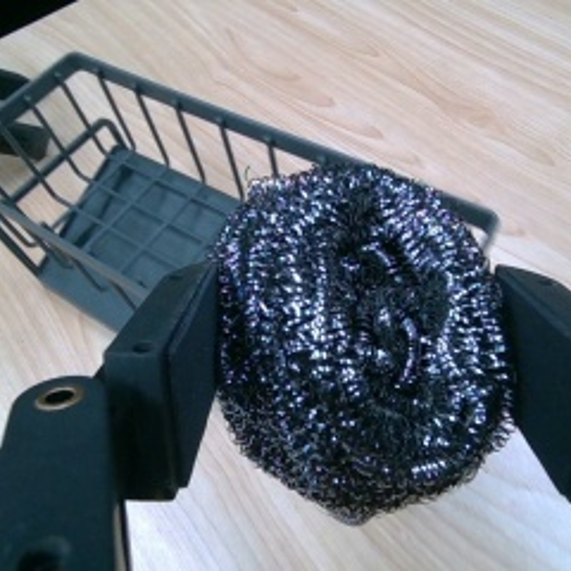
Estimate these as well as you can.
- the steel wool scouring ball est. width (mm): 49
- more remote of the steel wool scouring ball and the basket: basket
